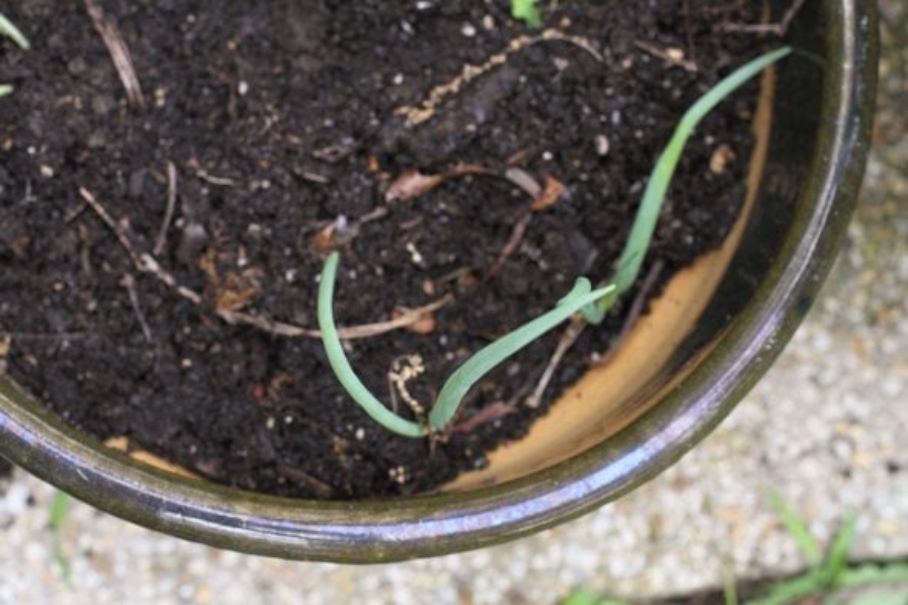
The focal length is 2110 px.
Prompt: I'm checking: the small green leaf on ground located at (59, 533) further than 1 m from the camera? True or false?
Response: False.

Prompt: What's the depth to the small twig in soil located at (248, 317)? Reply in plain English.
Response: About 0.597 m.

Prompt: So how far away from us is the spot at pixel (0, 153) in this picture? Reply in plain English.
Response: Somewhere near 0.596 m.

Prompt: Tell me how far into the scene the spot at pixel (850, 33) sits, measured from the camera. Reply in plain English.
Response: About 0.564 m from the camera.

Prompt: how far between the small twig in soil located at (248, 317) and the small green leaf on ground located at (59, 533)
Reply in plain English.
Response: approx 0.132 m

